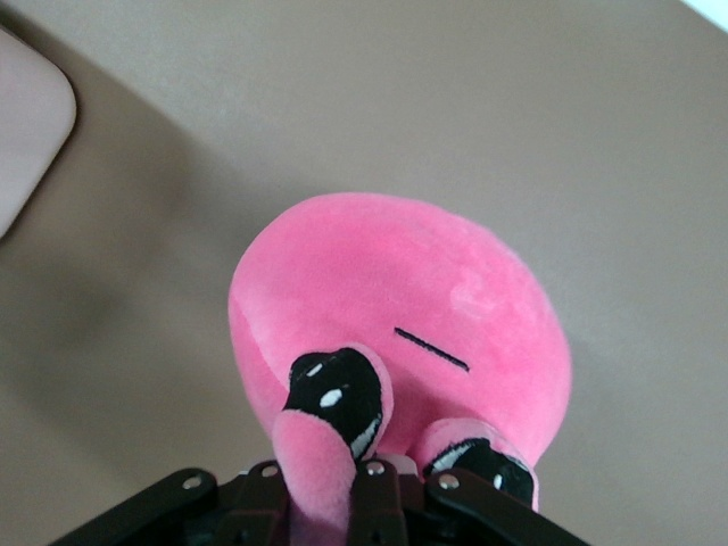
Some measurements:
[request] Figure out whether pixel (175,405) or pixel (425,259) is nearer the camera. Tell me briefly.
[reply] Out of pixel (425,259) and pixel (175,405), closest to the camera is pixel (425,259).
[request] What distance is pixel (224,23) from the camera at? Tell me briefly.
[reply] Pixel (224,23) lies at roughly 38.2cm from the camera.
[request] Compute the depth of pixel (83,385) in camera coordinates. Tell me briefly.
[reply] The z-distance from the camera to pixel (83,385) is 40.0cm.
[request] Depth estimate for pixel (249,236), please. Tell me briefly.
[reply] From the viewpoint of this photo, pixel (249,236) is 38.1cm away.
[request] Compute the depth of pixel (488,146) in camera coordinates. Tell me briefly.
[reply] Relative to the camera, pixel (488,146) sits at a depth of 35.7cm.
